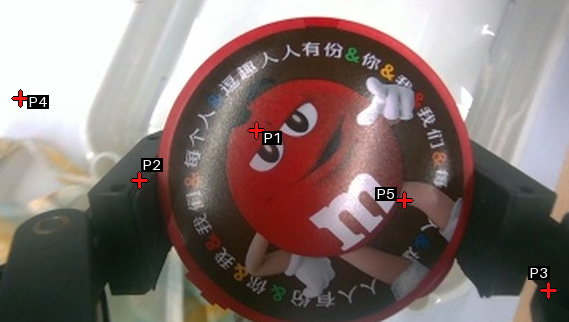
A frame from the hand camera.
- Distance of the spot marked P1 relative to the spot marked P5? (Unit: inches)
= 1.5
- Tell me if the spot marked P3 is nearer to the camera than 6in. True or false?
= True
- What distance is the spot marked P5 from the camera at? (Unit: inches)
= 3.1
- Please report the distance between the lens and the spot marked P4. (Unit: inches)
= 8.4
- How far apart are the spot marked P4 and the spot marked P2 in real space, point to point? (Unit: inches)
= 7.7
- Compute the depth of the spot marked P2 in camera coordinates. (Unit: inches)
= 3.0
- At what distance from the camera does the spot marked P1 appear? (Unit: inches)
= 3.1
